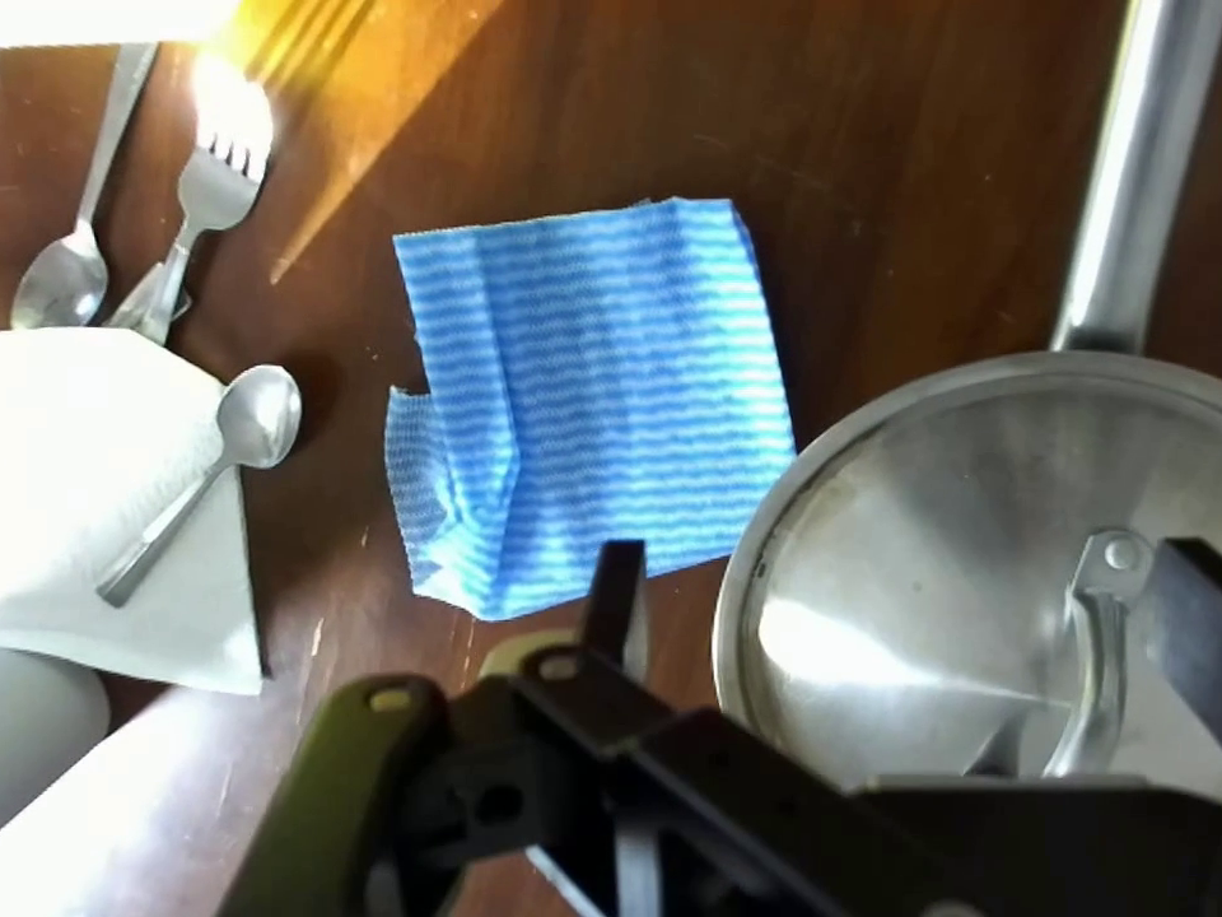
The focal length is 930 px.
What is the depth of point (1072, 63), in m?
0.297
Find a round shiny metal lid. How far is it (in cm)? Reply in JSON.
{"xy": [948, 535], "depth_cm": 26.1}
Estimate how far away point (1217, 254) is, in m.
0.309
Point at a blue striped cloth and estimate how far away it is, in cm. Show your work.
Position in the image: (598, 408)
Edges: (385, 438), (783, 374)
Span in pixels = √((783 − 385)² + (438 − 374)²) = 403 px
True span ≈ 15.8 cm
Distance = focal length × true span / span in pixels = 930 × 15.8 / 403 = 36.5 cm
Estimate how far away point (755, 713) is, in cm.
29.2
